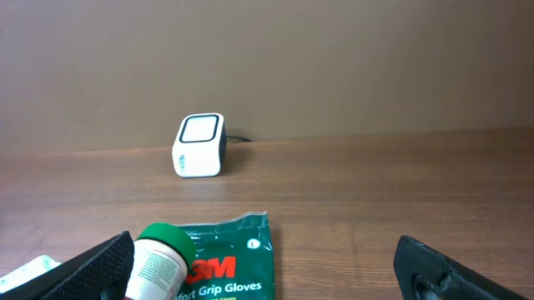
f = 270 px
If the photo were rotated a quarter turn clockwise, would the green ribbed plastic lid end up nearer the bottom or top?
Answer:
Top.
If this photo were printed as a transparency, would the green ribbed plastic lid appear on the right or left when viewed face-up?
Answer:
Left.
